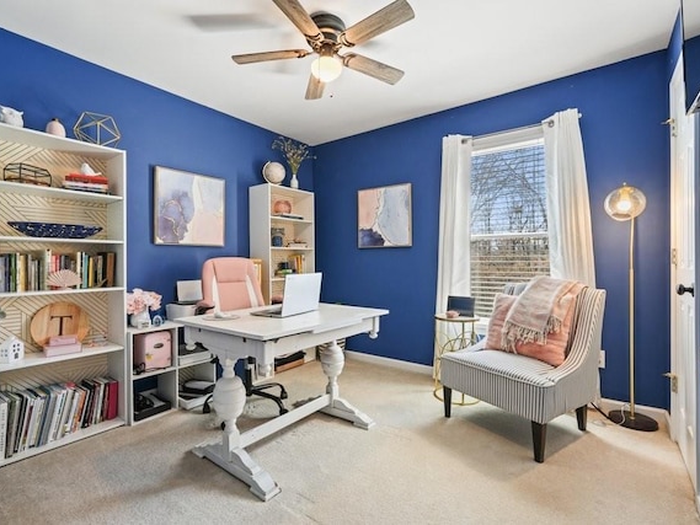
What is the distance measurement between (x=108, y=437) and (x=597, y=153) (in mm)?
3916

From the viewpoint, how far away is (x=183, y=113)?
307 centimetres

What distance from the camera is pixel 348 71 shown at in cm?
269

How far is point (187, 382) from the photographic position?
2.92 meters

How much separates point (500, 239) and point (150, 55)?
309 cm

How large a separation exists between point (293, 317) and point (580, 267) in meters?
2.13

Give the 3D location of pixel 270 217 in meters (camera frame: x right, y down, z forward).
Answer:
(-0.81, -0.46, 3.51)

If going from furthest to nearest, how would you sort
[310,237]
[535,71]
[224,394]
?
1. [310,237]
2. [535,71]
3. [224,394]

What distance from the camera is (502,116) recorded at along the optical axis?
3098 mm

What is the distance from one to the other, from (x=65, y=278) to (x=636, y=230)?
384 centimetres

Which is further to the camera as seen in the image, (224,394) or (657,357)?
(657,357)

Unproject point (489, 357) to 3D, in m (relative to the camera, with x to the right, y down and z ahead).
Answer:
(0.90, 0.61, 2.30)

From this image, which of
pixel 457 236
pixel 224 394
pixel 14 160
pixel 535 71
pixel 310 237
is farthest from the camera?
pixel 310 237

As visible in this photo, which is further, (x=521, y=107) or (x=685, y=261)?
(x=521, y=107)

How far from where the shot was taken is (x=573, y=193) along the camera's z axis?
2.68 meters

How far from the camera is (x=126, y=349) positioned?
235cm

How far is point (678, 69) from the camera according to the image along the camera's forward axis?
82.5 inches

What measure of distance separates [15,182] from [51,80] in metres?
0.81

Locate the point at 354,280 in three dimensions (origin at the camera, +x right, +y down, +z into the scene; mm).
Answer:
(52, 215, 4077)

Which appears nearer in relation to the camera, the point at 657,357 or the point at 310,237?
the point at 657,357

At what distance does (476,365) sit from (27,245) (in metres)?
2.96

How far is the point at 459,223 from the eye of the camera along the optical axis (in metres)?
3.26

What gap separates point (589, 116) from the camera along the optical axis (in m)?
2.69
